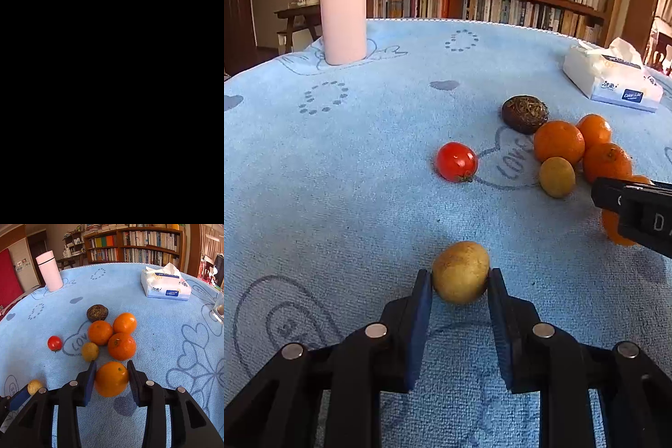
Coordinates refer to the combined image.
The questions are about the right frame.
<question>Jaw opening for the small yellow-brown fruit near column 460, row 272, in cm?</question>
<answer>My estimate is 2.4 cm.</answer>
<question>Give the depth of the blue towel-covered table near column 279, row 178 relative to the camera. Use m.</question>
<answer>Somewhere near 0.166 m.</answer>
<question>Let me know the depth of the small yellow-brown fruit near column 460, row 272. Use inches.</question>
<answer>Looks like 4.4 in.</answer>
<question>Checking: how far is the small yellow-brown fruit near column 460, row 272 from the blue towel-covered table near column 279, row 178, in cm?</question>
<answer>My estimate is 14.4 cm.</answer>
